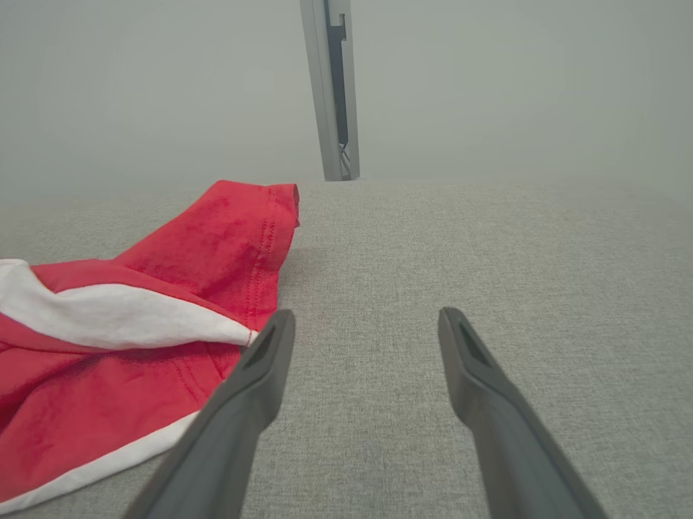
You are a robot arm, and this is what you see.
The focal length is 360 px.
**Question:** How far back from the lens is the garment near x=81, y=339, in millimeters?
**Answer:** 178 millimeters

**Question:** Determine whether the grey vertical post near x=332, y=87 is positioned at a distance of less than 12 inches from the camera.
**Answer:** no

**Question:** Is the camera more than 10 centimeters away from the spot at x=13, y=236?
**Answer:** yes

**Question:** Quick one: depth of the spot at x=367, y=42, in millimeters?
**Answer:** 585 millimeters

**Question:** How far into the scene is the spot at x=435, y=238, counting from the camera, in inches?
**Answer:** 11.3 inches

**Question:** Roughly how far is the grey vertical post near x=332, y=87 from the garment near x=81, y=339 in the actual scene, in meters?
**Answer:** 0.574 meters

